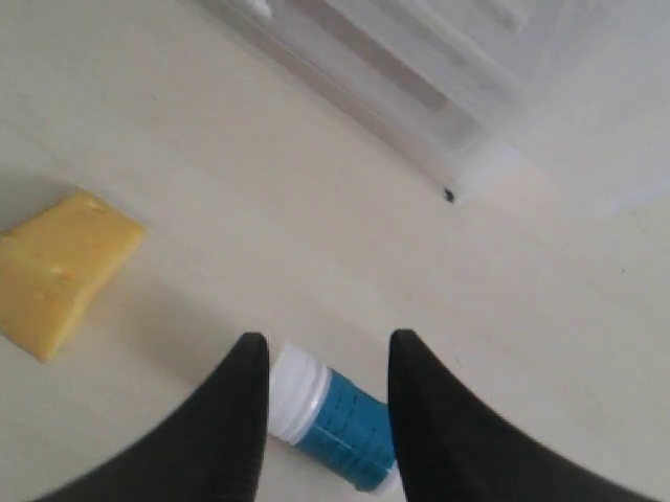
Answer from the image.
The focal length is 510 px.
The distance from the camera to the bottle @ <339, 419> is 8.6in.
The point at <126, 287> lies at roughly 9.6in from the camera.
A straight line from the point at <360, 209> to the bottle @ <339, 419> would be 5.2in long.
